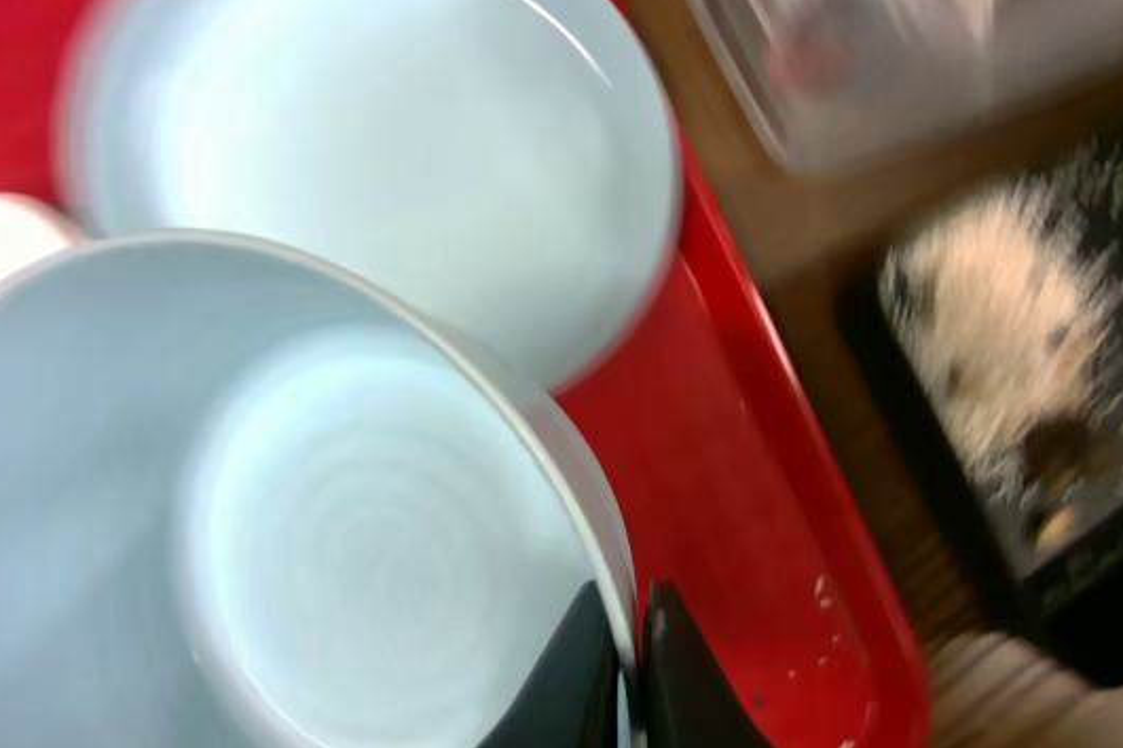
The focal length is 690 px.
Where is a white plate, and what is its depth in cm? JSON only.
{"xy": [383, 161], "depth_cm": 23.2}
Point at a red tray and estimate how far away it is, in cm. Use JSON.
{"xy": [794, 563], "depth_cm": 25.8}
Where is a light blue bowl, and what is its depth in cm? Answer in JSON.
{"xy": [320, 522], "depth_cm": 13.2}
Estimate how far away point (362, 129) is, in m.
0.232
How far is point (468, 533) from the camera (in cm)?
13.3
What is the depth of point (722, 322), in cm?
25.8
